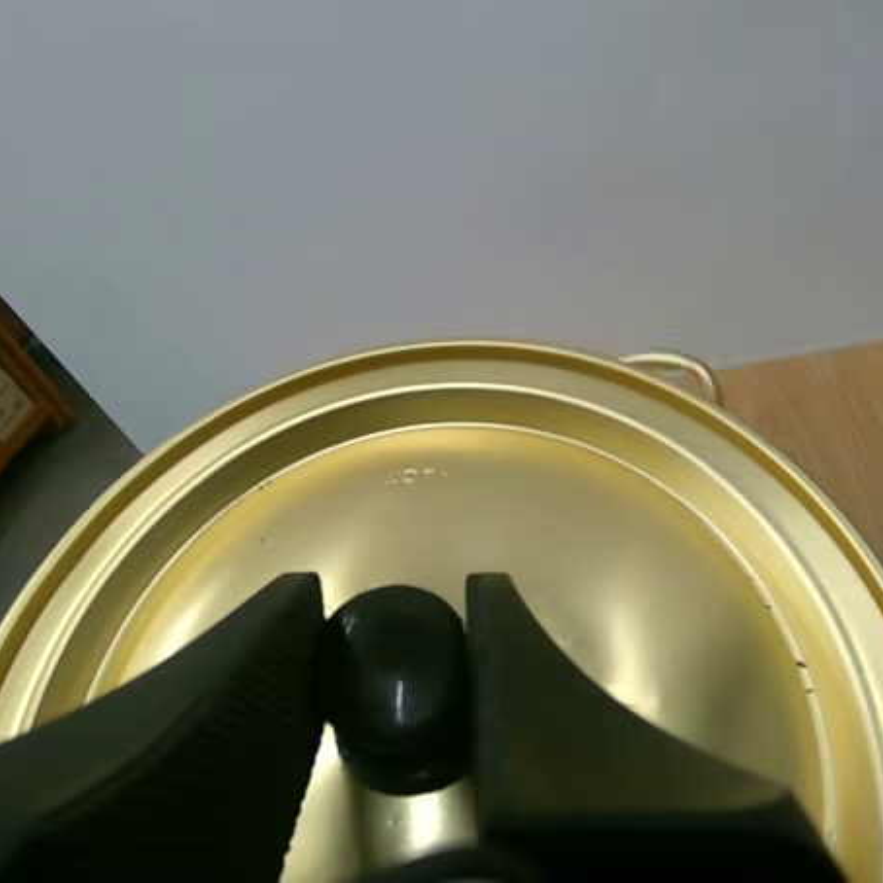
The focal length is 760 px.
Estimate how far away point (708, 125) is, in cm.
35.3
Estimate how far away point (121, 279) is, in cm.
46.0
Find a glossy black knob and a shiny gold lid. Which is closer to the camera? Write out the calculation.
Glossy black knob: pixel (399, 679), depth ≈ 10.6 cm
Shiny gold lid: pixel (617, 533), depth ≈ 15.8 cm
Compare the depths: 10.6 < 15.8
Closer: glossy black knob
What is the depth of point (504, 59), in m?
0.345
